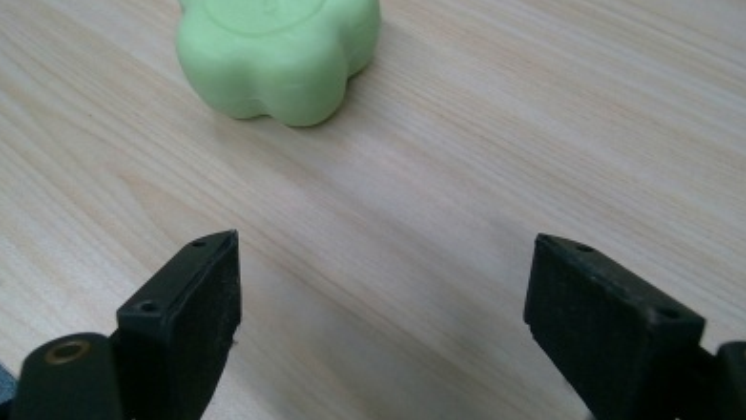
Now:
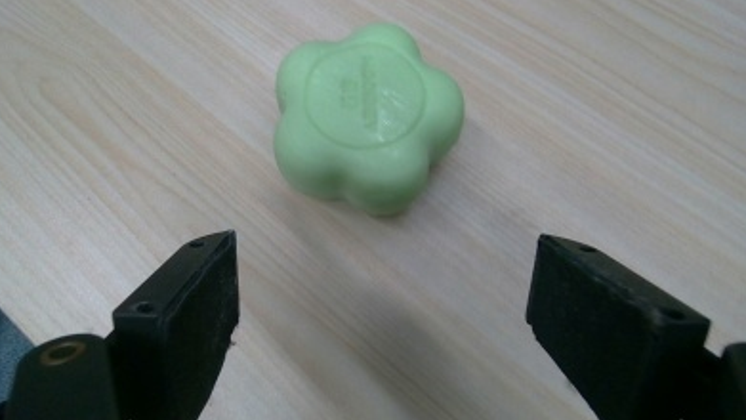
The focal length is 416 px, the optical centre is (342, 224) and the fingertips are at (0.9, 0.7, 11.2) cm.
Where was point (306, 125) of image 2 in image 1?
[205, 19]
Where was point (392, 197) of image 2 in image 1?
[304, 88]
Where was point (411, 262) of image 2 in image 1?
[346, 174]
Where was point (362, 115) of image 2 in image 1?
[262, 3]
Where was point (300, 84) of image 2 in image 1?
out of view
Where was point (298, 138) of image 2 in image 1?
[198, 35]
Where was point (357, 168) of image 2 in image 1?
[261, 58]
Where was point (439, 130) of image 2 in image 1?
[348, 13]
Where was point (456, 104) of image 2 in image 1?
out of view
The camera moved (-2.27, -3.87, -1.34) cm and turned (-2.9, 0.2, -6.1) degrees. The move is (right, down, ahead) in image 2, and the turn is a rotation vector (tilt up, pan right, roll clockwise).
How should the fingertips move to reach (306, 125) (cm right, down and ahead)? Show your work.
In image 1: (205, 19)
Lens distortion: small
Corrected for the turn = (205, 19) rotated by (2.9, -0.2, 6.1) degrees = (224, -22)
Shift in y = -22 - 125 = -147 px
Pixels from centre = -22 - 224 = -246 px
Depth = (focal length * move down - pixels from centre * move ahead) / shift = (416 * (-3.87) - (-246) * (-1.34)) / (-147) = (-1609.92 - 329.64) / (-147) = -1939.56 / (-147) = 13.2 cm
Right of the camera = (x - centre x) * depth / focal length = (306 - 342) * 13.2 / 416 = -1.1 cm
Down from the camera = (y - centre y) * depth / focal length = (125 - 224) * 13.2 / 416 = -3.1 cm
Offset = (right, down, depth) - fingertips = (-1.1, -3.1, 13.2) - (0.9, 0.7, 11.2) = (-2.0, -3.8, 2.0) cm
Between the fingers? no
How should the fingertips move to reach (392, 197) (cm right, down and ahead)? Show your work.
In image 1: (304, 88)
Lens distortion: small
Corrected for the turn = (304, 88) rotated by (2.9, -0.2, 6.1) degrees = (318, 61)
Shift in y = 61 - 197 = -136 px
Pixels from centre = 61 - 224 = -163 px
Depth = (focal length * move down - pixels from centre * move ahead) / shift = (416 * (-3.87) - (-163) * (-1.34)) / (-136) = (-1609.92 - 218.42) / (-136) = -1828.34 / (-136) = 13.4 cm
Right of the camera = (x - centre x) * depth / focal length = (392 - 342) * 13.4 / 416 = 1.6 cm
Down from the camera = (y - centre y) * depth / focal length = (197 - 224) * 13.4 / 416 = -0.9 cm
Offset = (right, down, depth) - fingertips = (1.6, -0.9, 13.4) - (0.9, 0.7, 11.2) = (0.7, -1.6, 2.2) cm
Between the fingers? no
